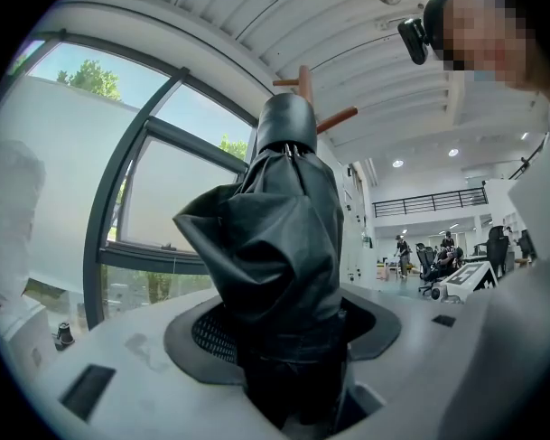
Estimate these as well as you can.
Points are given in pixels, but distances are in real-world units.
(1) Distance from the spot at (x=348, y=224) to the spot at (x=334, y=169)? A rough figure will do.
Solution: Around 383 millimeters, point to point.
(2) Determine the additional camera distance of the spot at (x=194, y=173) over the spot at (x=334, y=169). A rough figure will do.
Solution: Approximately 153 millimeters.
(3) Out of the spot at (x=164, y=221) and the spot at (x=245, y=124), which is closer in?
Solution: The closer one is the spot at (x=164, y=221).
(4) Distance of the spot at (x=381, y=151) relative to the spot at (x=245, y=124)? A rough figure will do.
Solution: My estimate is 1873 millimeters.
